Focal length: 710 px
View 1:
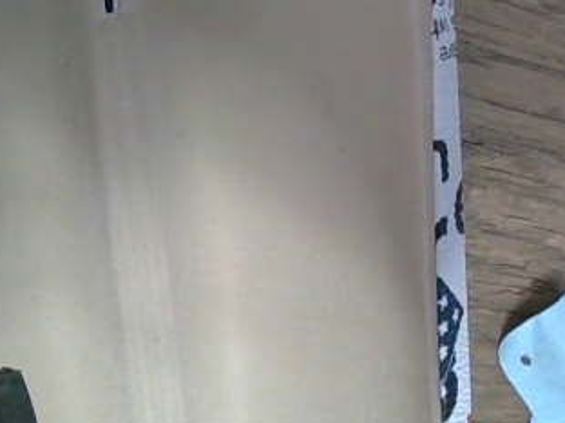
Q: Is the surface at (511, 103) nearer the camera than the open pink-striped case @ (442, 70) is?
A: No.
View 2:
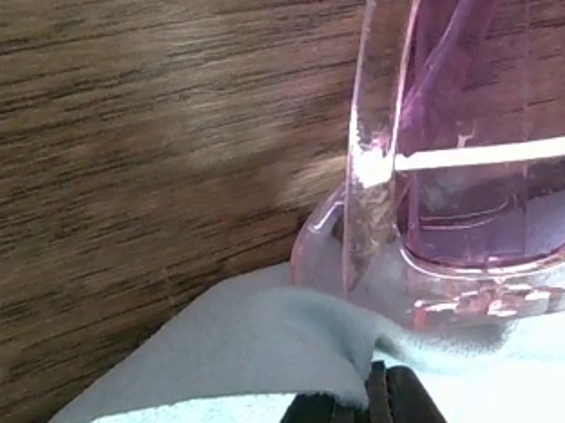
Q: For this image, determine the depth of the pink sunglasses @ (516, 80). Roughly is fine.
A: Approximately 4 inches.
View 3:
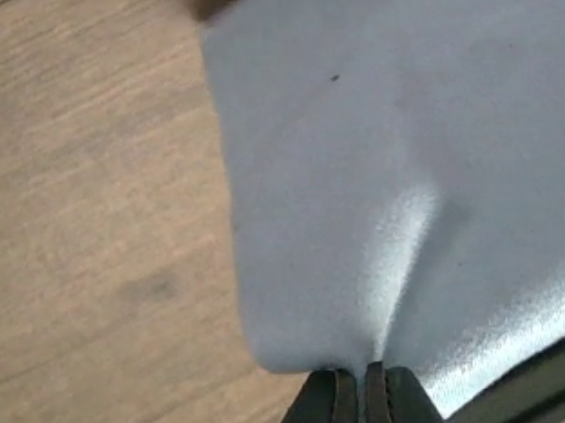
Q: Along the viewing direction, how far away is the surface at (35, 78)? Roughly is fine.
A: Approximately 7 inches.
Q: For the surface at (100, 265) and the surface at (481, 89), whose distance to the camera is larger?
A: The surface at (100, 265).
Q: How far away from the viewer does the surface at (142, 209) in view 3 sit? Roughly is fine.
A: Approximately 8 inches.
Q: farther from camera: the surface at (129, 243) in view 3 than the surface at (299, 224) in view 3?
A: Yes.
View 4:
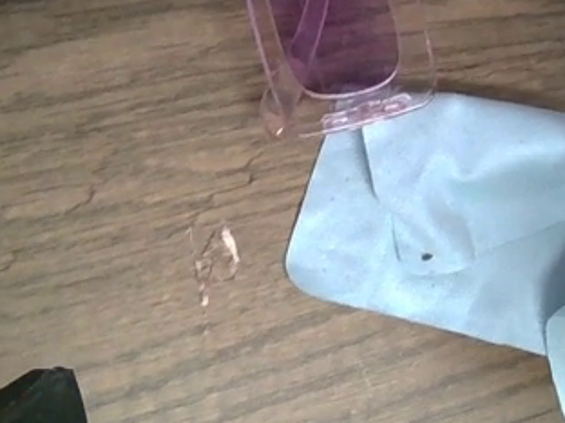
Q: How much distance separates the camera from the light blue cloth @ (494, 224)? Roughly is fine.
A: Approximately 9 inches.
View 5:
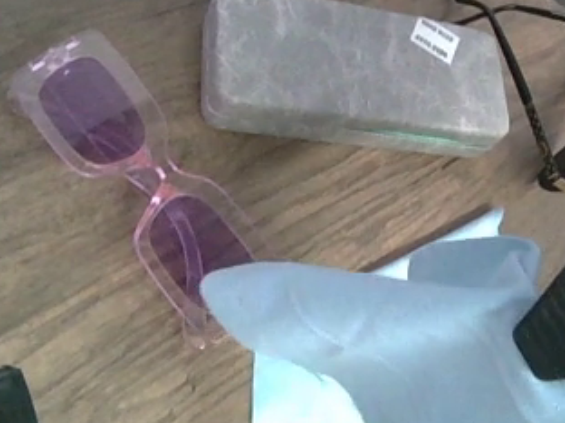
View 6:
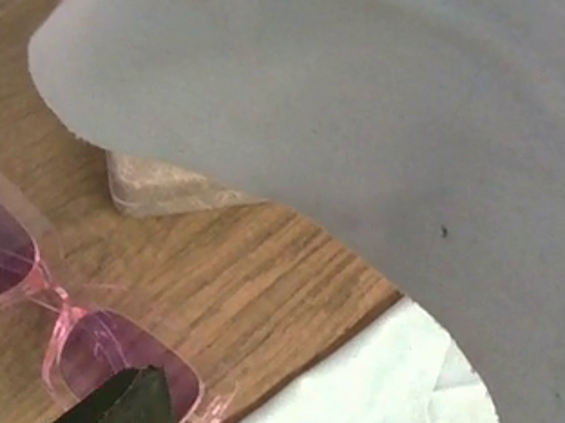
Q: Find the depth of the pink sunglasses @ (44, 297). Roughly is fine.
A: Approximately 11 inches.
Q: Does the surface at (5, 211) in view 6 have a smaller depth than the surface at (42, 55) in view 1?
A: No.
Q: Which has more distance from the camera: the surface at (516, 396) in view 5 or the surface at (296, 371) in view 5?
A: The surface at (296, 371) in view 5.
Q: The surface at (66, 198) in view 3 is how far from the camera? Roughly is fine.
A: Approximately 8 inches.
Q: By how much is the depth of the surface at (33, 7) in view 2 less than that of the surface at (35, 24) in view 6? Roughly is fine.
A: 10 inches.
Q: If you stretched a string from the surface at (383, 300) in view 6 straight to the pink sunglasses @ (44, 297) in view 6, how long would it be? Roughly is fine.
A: Approximately 5 inches.
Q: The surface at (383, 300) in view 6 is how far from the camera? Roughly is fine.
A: Approximately 12 inches.
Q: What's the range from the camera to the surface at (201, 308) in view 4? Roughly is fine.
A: Approximately 8 inches.
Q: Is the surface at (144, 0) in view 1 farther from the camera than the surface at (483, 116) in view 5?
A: No.
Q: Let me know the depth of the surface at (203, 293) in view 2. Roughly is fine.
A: Approximately 4 inches.
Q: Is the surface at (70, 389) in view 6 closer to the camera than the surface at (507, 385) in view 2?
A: No.
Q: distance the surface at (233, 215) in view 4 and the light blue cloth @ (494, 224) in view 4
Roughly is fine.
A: Approximately 3 inches.
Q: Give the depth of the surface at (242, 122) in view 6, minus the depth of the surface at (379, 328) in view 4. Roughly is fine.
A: -6 inches.
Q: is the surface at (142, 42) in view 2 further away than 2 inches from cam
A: Yes.
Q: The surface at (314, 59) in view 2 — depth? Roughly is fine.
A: Approximately 4 inches.
